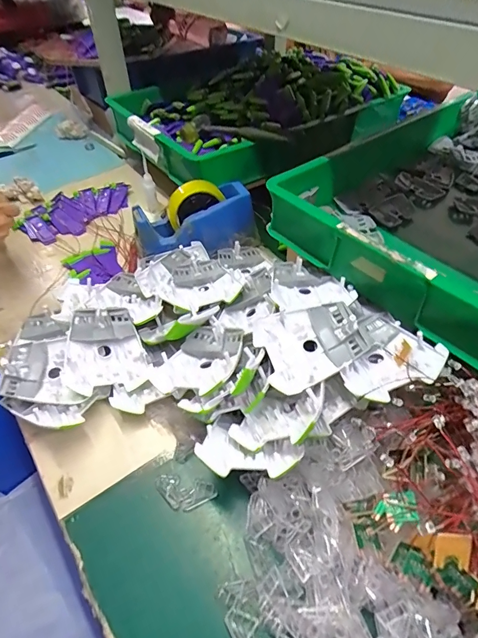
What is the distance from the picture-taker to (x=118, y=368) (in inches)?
18.68

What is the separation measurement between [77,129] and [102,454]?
902mm

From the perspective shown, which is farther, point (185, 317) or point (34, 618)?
point (34, 618)

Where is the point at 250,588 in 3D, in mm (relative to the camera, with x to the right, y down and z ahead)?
(10, 242, 339)

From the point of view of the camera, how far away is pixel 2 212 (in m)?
0.549

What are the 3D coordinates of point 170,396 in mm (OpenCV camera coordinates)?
(-83, 93, 454)

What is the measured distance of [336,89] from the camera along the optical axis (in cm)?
73.9

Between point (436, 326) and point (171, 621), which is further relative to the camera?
point (436, 326)

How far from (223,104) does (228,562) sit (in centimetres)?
74.9

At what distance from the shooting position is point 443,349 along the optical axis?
371 millimetres

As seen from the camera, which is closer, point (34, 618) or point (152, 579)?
point (152, 579)

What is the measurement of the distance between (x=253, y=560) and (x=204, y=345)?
0.233 metres

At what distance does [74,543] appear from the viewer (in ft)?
1.202

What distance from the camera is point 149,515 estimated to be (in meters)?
0.382

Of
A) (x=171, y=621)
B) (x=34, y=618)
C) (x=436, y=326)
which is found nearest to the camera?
(x=171, y=621)

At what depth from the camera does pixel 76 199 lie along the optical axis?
76.5 cm

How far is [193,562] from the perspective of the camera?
356mm

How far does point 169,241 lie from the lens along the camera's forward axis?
0.599m

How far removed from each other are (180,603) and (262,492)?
0.382 feet

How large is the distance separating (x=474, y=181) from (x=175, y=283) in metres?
0.510

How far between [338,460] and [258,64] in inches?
30.46

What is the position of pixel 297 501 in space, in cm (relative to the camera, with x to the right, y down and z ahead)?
(5.6, 17.6, 36.3)

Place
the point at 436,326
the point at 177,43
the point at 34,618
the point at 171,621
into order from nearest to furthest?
the point at 171,621
the point at 436,326
the point at 34,618
the point at 177,43
